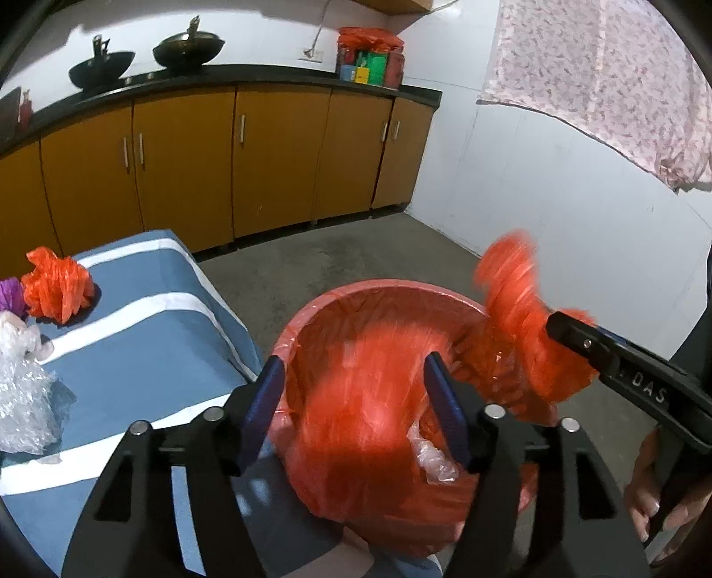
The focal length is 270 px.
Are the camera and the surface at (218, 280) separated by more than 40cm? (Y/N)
Y
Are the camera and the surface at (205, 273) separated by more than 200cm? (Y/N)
N
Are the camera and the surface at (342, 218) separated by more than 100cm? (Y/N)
Y
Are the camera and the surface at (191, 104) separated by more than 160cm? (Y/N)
N
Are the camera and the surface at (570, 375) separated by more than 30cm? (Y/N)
N
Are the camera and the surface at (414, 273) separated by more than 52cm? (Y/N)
Y
